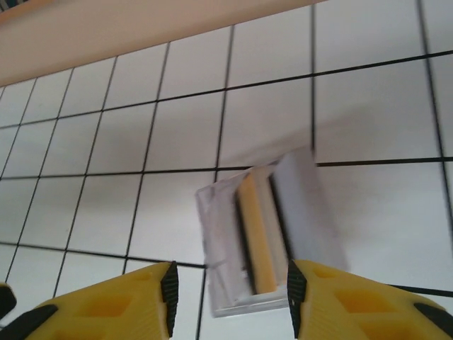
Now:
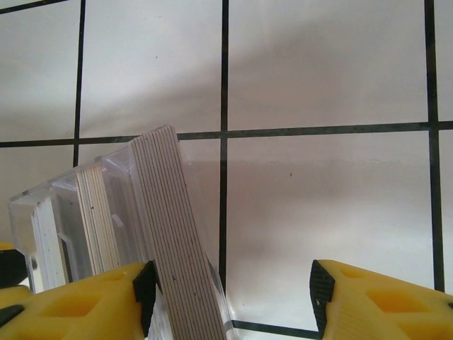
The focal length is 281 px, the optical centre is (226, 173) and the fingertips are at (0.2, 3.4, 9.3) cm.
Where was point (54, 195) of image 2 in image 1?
[230, 189]
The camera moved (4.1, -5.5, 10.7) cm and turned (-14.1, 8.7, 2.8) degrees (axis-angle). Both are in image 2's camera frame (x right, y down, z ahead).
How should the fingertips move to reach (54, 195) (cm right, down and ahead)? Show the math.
In image 1: (230, 189)
Lens distortion: small
Without the rotation = (230, 189) rotated by (14.1, -8.7, -2.8) degrees = (186, 120)
Parallax in x = 186 − 54 = 132 px
Pixels from centre = 186 − 226 = -40 px
Depth = (focal length × move right − pixels from centre × move ahead) ÷ parallax = (281 × 4.1 − (-40) × 10.7) ÷ 132 = (1152.1 − (-428)) ÷ 132 = 1580.1 ÷ 132 = 12.0 cm
Right of the camera = (x − centre x) × depth ÷ focal length = (54 − 226) × 12.0 ÷ 281 = -7.3 cm
Down from the camera = (y − centre y) × depth ÷ focal length = (195 − 173) × 12.0 ÷ 281 = 0.9 cm
From the fingertips = (right, down, depth) − fingertips = (-7.3, 0.9, 12.0) − (0.2, 3.4, 9.3) = (-7.5, -2.5, 2.7) cm
Is that point where the fingertips would close? no
